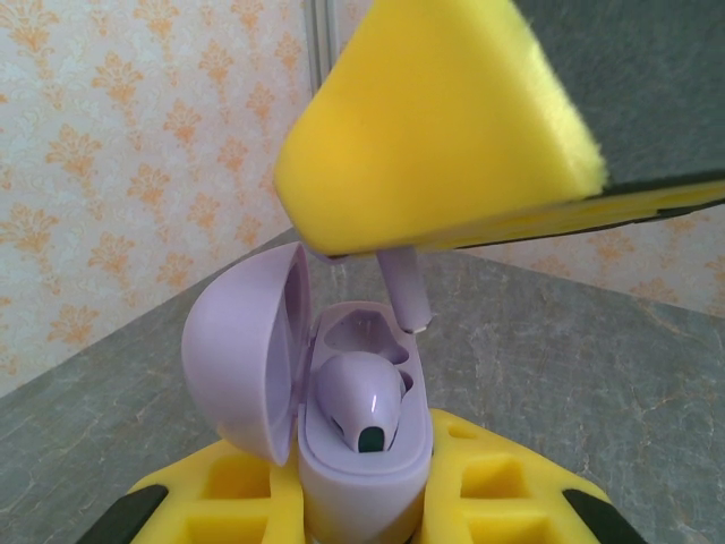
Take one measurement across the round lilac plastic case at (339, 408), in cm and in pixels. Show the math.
Actual size ≈ 4.6 cm
Edge pixels: (217, 277), (422, 497)
Apparent size = √((422 − 217)² + (497 − 277)²) = 301 px
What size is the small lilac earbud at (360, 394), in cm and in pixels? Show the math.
Actual size ≈ 1.5 cm
Edge pixels: (360, 351), (360, 451)
Apparent size = 451 − 351 = 100 px
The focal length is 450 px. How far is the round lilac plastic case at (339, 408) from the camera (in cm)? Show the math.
Distance = focal length × actual size ÷ apparent size = 450 × 4.6 ÷ 301 = 6.9 cm
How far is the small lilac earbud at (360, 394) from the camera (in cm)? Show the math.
Distance = focal length × actual size ÷ apparent size = 450 × 1.5 ÷ 100 = 6.8 cm
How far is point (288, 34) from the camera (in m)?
0.687
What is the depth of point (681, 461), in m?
0.375
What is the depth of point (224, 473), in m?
0.072
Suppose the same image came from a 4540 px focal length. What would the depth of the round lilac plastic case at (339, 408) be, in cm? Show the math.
Distance = focal length × actual size ÷ apparent size = 4540 × 4.6 ÷ 301 = 69.4 cm
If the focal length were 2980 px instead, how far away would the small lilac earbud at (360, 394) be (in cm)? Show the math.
Distance = focal length × actual size ÷ apparent size = 2980 × 1.5 ÷ 100 = 44.7 cm
